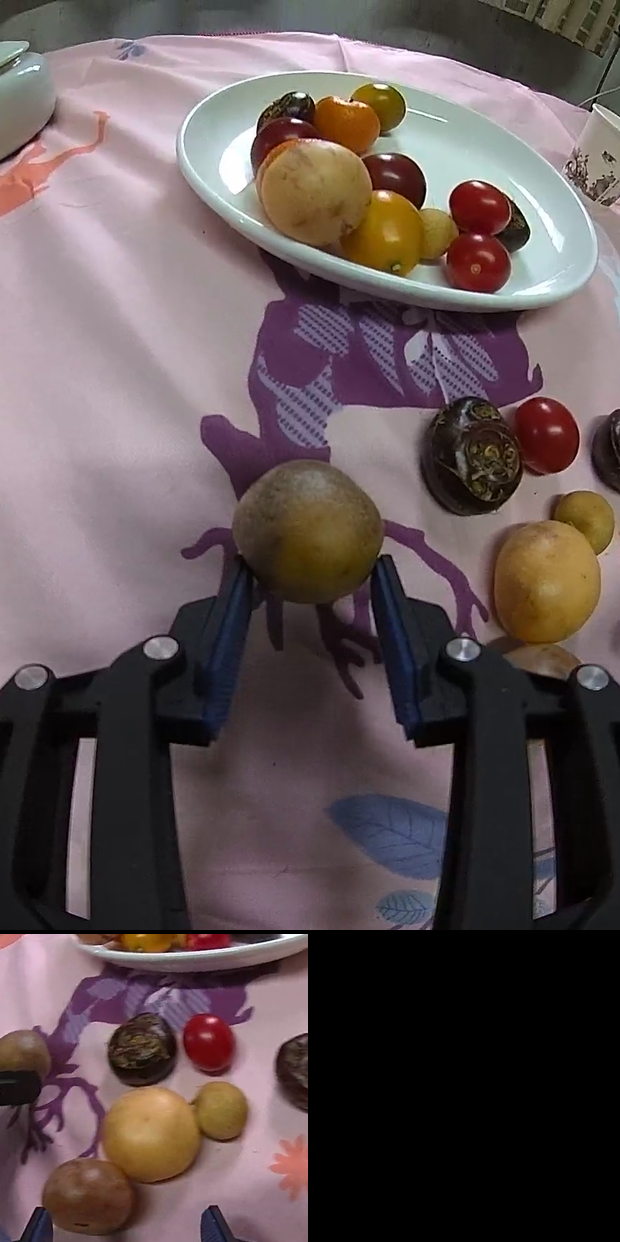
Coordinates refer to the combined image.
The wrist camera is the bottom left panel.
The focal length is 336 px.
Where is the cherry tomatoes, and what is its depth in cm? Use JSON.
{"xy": [208, 1042], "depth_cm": 16.7}
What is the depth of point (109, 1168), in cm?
14.4
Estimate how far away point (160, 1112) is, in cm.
14.8
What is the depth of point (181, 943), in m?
0.220
